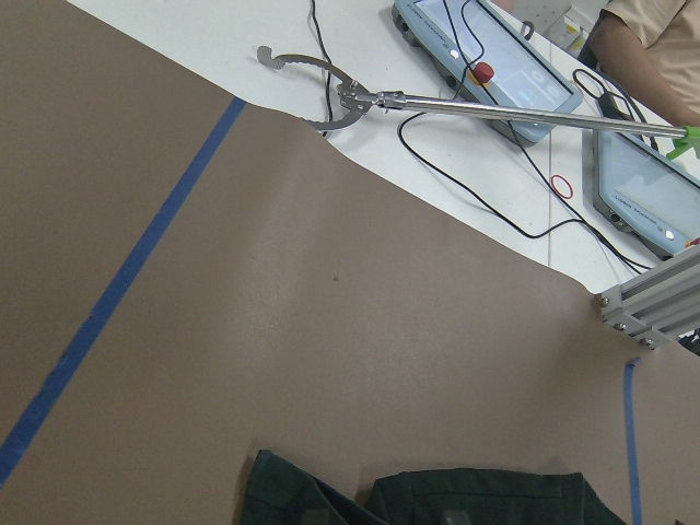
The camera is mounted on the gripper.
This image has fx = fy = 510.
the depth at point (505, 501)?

33.0 cm

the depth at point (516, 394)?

38.0 cm

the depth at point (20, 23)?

34.7 cm

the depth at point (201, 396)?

28.3 cm

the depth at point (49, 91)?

33.2 cm

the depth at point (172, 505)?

25.2 cm

